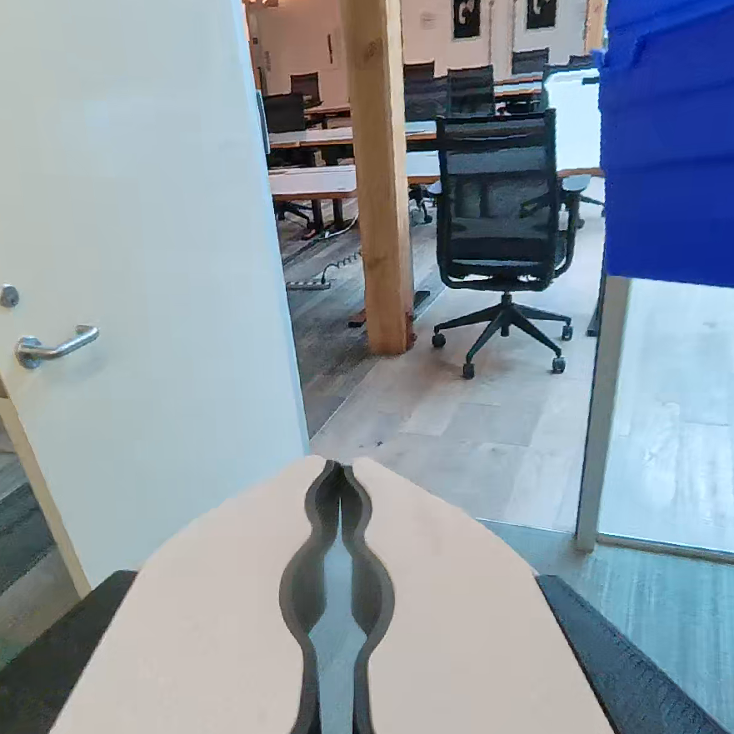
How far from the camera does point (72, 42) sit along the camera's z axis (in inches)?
50.22

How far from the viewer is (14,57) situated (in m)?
1.174

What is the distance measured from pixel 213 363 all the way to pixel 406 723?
5.411ft

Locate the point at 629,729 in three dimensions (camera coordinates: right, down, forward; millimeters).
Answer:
(29, 40, 67)

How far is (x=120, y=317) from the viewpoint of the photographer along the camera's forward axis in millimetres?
1383

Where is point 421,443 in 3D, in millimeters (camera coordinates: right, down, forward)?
(208, 326, 2579)

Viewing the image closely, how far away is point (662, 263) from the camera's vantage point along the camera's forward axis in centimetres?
32.9

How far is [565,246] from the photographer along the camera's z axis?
2.997m

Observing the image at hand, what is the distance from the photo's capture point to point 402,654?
0.249 feet

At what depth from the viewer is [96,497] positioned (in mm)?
1322

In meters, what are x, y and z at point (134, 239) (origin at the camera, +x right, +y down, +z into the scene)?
(-0.467, -0.229, 1.415)

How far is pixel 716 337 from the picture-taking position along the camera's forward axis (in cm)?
327.6

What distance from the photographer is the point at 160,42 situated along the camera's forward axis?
1476 millimetres
